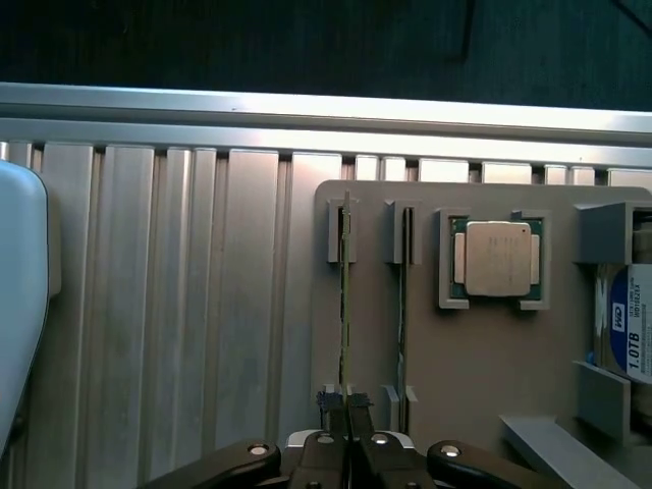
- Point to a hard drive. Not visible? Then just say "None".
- (630, 331)
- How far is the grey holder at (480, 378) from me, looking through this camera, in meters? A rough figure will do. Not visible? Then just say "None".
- around 0.24 m
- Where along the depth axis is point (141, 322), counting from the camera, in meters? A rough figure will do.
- around 0.25 m
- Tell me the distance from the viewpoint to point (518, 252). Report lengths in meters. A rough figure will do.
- around 0.23 m
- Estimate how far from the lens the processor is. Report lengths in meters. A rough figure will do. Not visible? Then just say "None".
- around 0.23 m
